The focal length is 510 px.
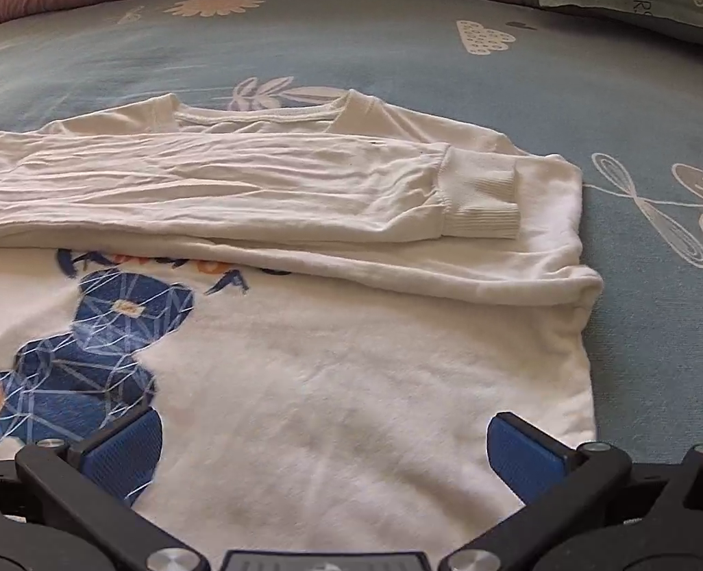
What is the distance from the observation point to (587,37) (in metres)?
0.58

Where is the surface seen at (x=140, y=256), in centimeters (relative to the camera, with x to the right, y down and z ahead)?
(-11.4, -1.6, 26.0)

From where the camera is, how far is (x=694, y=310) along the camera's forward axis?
9.40 inches

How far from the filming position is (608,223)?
0.952 feet

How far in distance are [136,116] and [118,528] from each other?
0.39 metres

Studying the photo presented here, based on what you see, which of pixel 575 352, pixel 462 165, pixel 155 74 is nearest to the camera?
pixel 575 352

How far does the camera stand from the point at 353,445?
18.6 centimetres

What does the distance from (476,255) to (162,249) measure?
0.530 ft

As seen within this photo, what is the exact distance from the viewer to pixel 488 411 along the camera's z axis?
0.20m

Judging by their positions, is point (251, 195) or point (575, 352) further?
point (251, 195)

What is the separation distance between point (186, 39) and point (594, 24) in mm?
582

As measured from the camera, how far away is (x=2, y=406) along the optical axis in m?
0.19

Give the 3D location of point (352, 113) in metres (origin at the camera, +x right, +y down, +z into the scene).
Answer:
(0.001, -0.124, 0.354)

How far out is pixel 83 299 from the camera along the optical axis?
0.23m

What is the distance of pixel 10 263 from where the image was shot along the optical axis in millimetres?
260

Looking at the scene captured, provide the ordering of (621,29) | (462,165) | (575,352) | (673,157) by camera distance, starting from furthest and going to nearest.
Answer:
(621,29)
(673,157)
(462,165)
(575,352)

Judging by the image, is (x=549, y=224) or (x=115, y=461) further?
(x=549, y=224)

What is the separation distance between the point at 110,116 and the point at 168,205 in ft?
0.55

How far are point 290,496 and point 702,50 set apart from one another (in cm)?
87.5

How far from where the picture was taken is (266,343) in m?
0.22

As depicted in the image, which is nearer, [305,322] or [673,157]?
[305,322]

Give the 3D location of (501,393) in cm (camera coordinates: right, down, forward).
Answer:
(6.2, 4.4, 20.1)

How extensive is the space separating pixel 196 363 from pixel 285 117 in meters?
0.23
